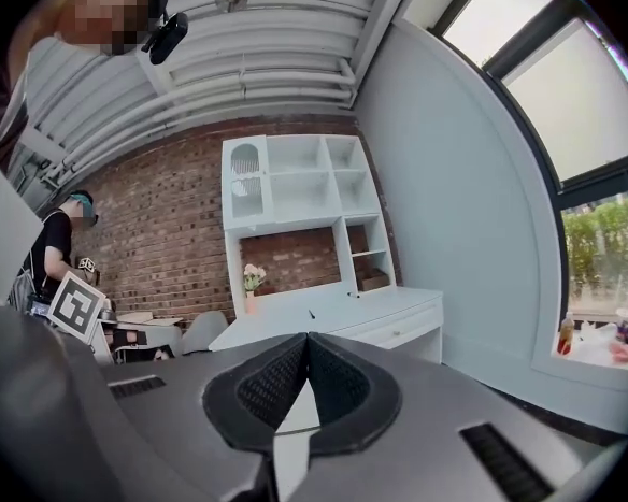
- What's the distance to the desk near (339,307) from the camera position? Answer in cm. Return JSON.
- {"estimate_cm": 77.9}
- I'm trying to figure out how much farther back the spot at (217,234) is than the spot at (322,340). Any idea? Answer in cm. Return JSON.
- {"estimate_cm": 104.2}
- What's the length of the vector from the spot at (358,147) to the desk near (339,307)? Answer in cm. Return JSON.
- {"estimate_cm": 116.2}
- What's the depth of the spot at (179,270) in this frame? Answer in cm. Return JSON.
- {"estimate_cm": 104.3}
